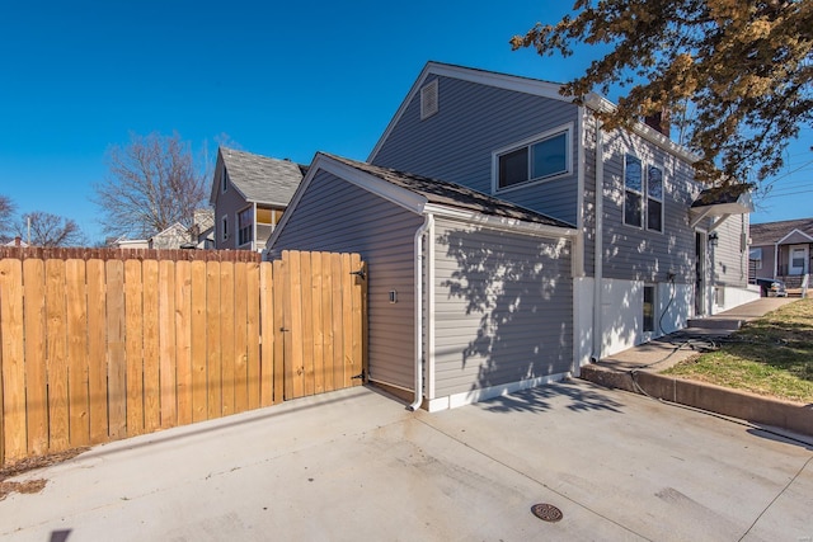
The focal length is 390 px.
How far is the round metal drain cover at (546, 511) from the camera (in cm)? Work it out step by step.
Edges: (530, 508), (563, 516)
Physical span ≈ 25.2 cm
Span in pixels = √((563 − 530)² + (516 − 508)²) = 34 px
Distance from the camera = focal length × physical span / span in pixels = 390 × 25.2 / 34 = 289.1 cm
